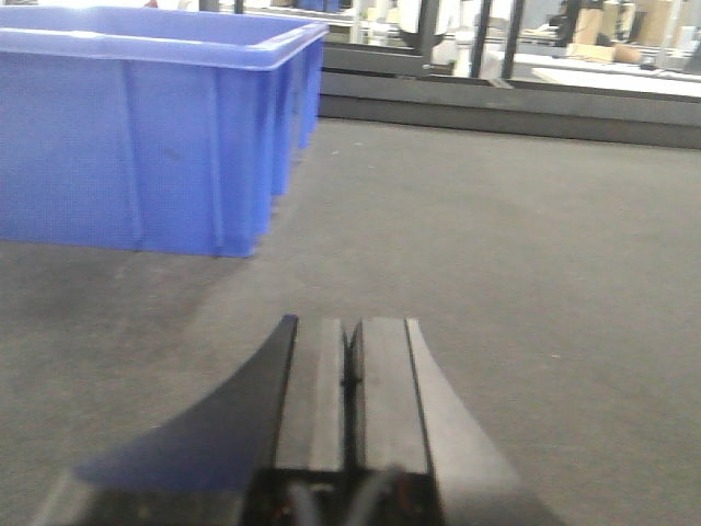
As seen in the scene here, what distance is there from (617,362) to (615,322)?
0.060 metres

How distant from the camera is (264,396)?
0.083 meters

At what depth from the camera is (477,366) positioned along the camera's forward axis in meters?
0.345

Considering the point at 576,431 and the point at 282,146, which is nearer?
the point at 576,431

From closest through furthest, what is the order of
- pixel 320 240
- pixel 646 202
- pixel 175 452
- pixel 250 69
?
pixel 175 452 → pixel 250 69 → pixel 320 240 → pixel 646 202

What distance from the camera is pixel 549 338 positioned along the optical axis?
38.0 cm

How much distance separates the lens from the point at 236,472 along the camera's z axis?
61 millimetres

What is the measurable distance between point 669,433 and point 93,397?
318 mm

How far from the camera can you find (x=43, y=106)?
0.396 metres

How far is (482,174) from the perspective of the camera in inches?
29.39

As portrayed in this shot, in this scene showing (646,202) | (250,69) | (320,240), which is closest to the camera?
(250,69)

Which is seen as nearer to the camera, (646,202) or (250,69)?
(250,69)

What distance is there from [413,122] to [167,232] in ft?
2.081

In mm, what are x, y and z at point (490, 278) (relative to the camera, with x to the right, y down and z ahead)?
(128, 34, 456)

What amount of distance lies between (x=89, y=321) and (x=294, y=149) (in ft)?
1.403

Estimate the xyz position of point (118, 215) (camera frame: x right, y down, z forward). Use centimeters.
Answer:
(-17.7, -1.9, 43.9)

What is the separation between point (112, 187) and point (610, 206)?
56.5 cm

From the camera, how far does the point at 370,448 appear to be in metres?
0.076

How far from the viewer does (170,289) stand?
39.8 cm

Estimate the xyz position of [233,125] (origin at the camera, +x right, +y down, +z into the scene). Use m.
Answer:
(-0.076, -0.083, 0.394)

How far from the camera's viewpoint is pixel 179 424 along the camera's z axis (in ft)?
0.243

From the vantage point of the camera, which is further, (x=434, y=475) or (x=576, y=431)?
(x=576, y=431)

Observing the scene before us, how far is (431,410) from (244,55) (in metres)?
0.322
